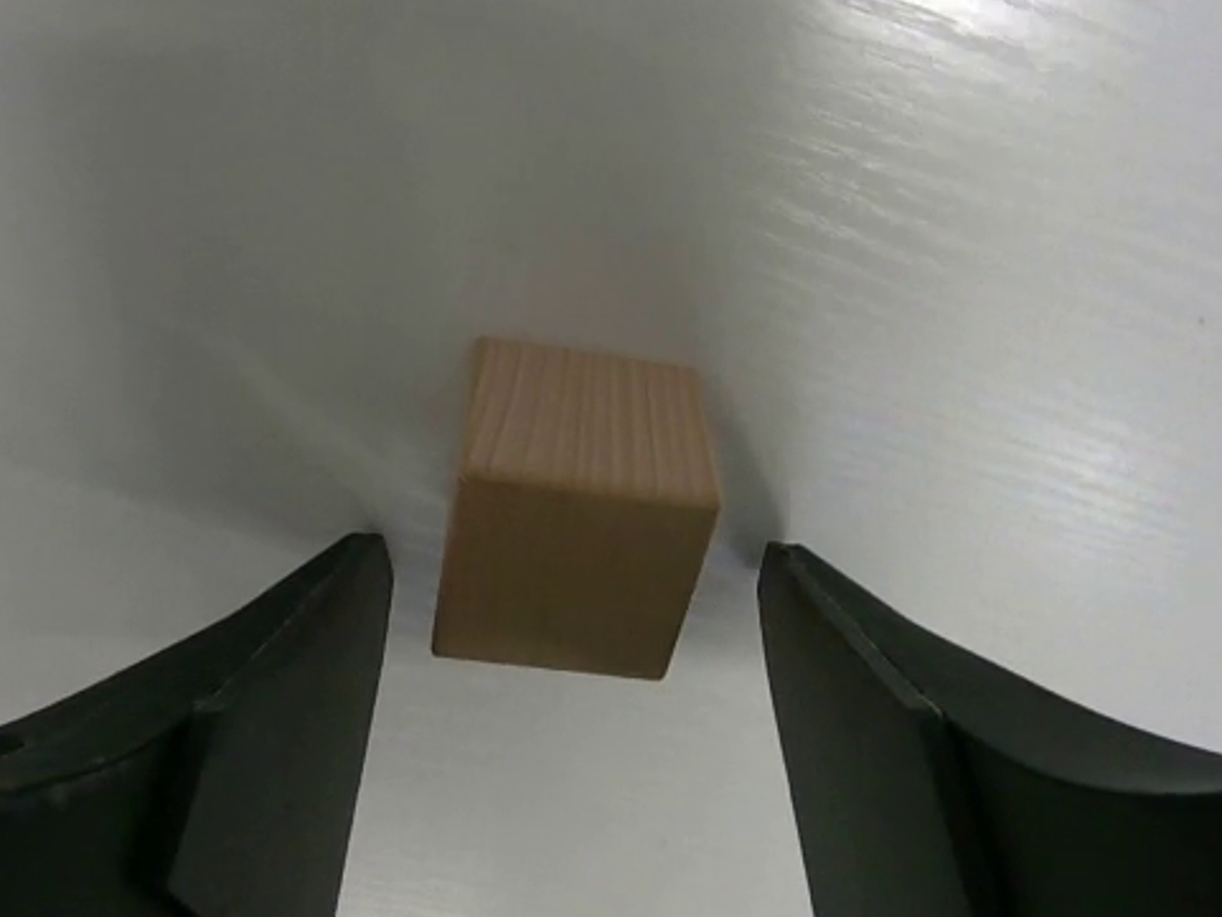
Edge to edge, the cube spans 1 in.
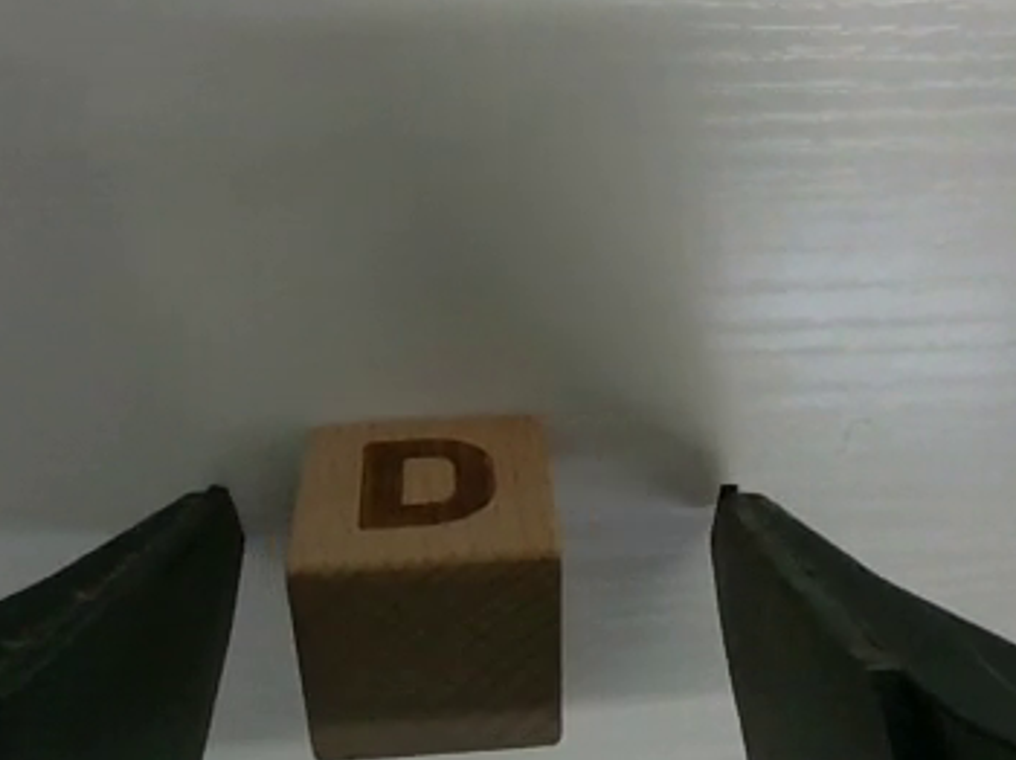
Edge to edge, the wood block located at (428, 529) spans 1 in.
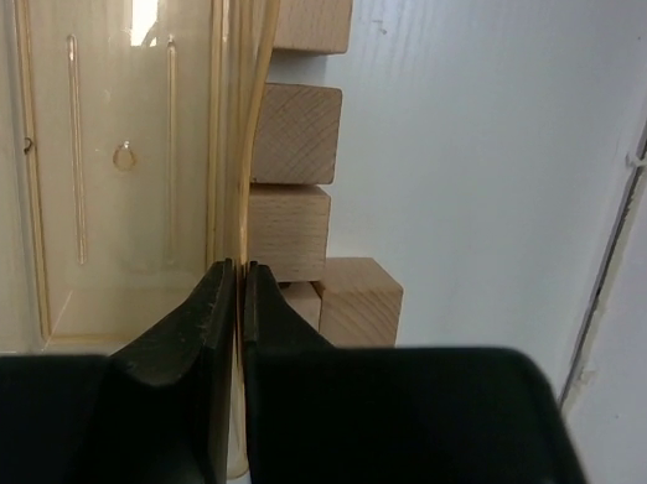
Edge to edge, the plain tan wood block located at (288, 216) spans 1 in.
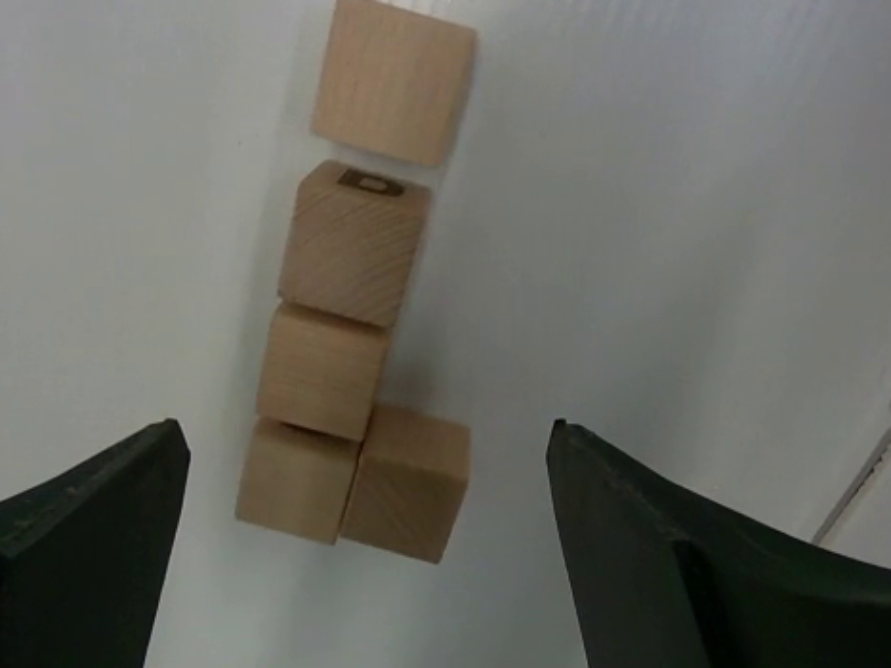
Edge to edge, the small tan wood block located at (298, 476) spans 1 in.
